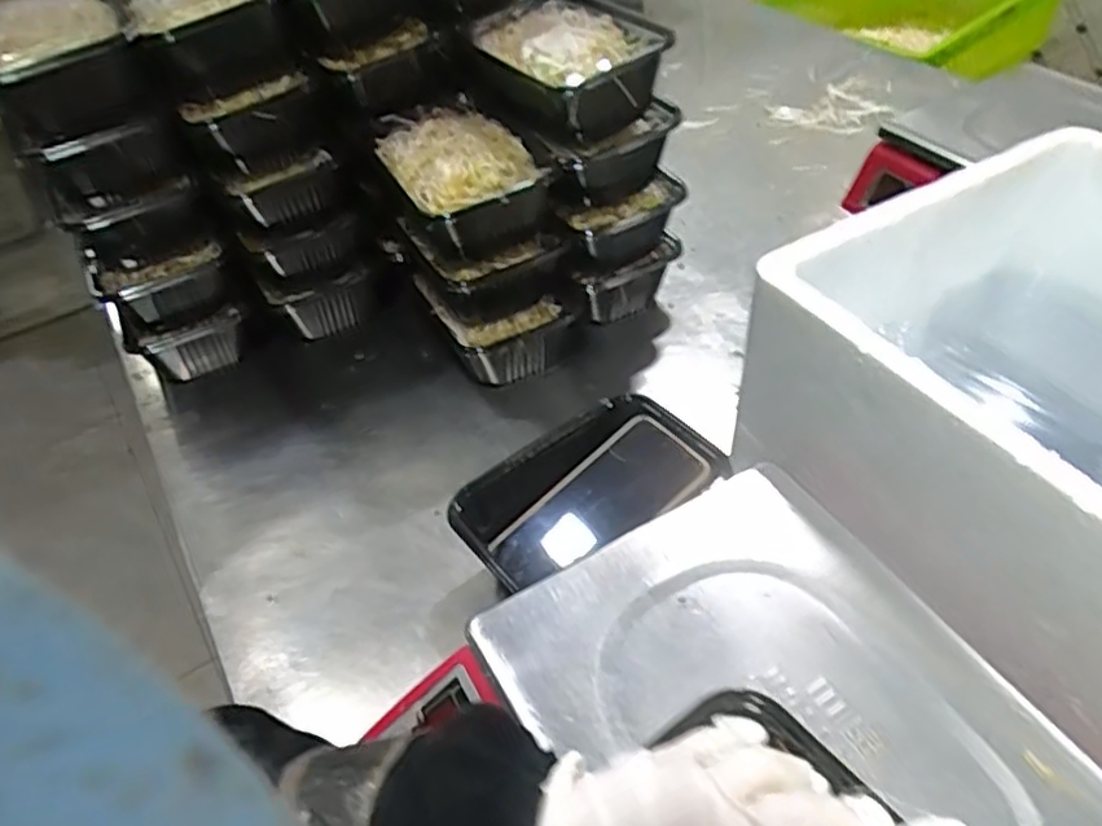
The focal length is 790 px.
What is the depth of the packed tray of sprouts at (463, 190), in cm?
67.4
